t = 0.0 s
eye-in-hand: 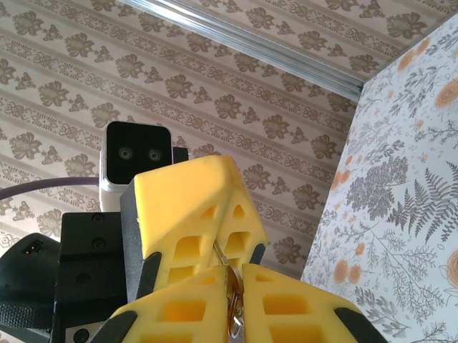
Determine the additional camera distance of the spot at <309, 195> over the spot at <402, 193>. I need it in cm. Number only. 32.8
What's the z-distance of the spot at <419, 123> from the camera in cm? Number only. 40.9
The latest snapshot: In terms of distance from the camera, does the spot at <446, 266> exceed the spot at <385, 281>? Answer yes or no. No
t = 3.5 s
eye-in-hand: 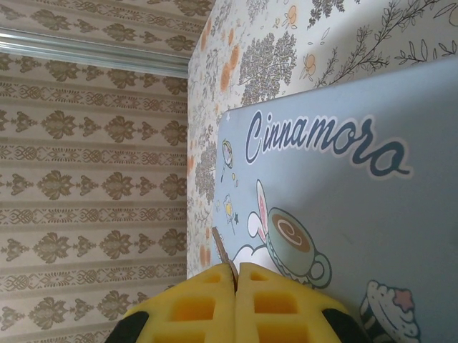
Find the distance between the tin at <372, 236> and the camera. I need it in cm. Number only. 6.7
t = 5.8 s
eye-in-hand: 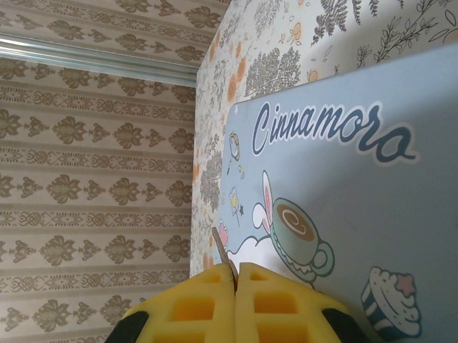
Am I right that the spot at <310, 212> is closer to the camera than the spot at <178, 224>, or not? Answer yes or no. Yes
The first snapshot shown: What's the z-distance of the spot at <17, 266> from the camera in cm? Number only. 17.9
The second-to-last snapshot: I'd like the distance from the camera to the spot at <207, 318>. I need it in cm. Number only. 7.2
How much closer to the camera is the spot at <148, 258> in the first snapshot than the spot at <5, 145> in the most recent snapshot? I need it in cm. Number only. 53.8
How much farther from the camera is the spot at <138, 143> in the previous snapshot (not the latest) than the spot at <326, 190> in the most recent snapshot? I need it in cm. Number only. 62.5
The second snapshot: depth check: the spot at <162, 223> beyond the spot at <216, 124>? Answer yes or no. Yes
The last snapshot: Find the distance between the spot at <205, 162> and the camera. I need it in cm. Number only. 54.8
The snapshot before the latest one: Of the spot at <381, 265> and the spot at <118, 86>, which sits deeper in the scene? spot at <118, 86>
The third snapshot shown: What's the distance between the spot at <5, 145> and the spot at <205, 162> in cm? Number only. 47.2
